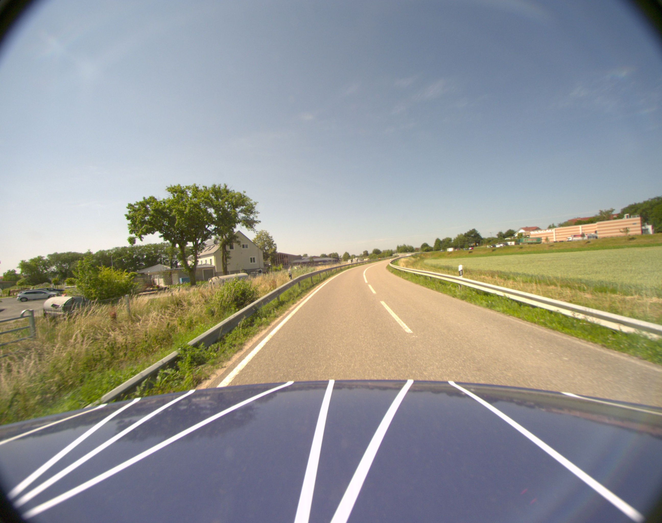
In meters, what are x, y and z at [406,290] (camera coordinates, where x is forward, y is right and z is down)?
(12.71, 4.07, 1.42)

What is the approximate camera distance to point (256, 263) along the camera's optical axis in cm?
5340

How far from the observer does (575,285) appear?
1295cm

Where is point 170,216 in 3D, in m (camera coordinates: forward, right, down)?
(32.36, -22.46, -6.56)

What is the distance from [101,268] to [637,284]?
34.6 metres

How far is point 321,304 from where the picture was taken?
9.03 meters

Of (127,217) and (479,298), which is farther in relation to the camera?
(127,217)

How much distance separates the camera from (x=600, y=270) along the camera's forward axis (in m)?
16.4

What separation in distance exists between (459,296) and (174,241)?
120ft

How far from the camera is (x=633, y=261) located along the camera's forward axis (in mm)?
19900

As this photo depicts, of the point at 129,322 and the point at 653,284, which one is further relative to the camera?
the point at 653,284

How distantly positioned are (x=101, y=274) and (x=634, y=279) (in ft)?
117

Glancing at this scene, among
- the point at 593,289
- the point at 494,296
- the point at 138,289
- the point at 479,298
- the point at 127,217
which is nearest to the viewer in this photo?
the point at 494,296

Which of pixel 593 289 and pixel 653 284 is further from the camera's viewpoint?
pixel 593 289

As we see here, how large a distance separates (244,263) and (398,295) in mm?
46532

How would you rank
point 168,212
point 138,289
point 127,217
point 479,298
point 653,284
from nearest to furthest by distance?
1. point 479,298
2. point 653,284
3. point 138,289
4. point 127,217
5. point 168,212

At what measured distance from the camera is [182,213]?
2947 centimetres

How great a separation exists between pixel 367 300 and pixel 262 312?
4.53 meters

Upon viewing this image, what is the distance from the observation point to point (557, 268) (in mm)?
19740

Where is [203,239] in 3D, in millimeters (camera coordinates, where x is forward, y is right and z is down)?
(35098, -19412, -3711)

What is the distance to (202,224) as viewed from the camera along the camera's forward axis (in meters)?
33.2

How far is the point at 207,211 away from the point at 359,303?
97.2 feet

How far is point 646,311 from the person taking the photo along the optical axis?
325 inches
